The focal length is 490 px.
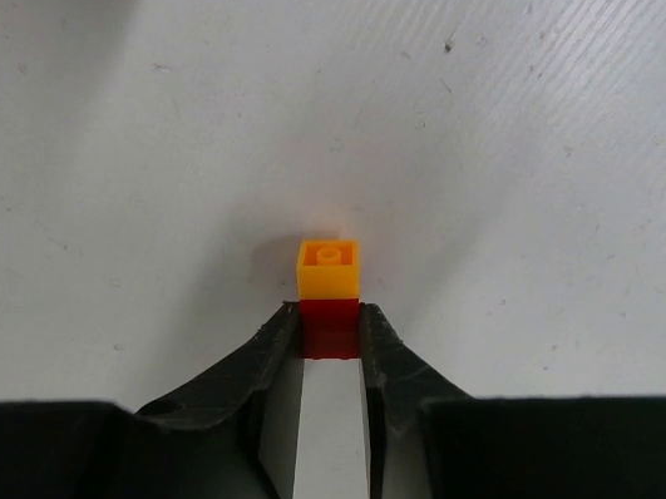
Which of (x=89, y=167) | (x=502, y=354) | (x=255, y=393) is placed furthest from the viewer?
(x=502, y=354)

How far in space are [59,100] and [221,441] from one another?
0.11 meters

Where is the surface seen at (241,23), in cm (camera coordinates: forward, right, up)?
(12.1, -2.2, 5.5)

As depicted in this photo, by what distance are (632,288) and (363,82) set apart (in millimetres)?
112

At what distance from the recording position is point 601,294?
15.9 centimetres

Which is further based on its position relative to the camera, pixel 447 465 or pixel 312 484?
pixel 312 484

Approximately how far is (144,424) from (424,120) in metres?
0.11

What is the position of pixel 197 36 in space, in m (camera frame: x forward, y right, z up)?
(0.122, -0.033, 0.052)

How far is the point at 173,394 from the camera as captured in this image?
0.270 ft

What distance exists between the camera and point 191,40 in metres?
0.12

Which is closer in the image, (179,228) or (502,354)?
(179,228)

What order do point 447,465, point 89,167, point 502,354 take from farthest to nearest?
point 502,354 → point 89,167 → point 447,465

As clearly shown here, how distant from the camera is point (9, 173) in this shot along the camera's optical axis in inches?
5.34

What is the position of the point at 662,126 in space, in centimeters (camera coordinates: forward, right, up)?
(13.5, 9.3, 3.5)

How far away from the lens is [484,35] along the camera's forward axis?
0.407ft

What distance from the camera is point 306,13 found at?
121 mm

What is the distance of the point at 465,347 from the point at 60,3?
0.497ft

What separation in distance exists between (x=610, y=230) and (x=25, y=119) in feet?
0.56

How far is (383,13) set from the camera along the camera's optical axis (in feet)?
0.40

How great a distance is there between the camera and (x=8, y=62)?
124 millimetres

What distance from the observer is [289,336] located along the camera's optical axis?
0.12 meters

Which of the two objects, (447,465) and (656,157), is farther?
(656,157)

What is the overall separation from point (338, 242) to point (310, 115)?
35 mm
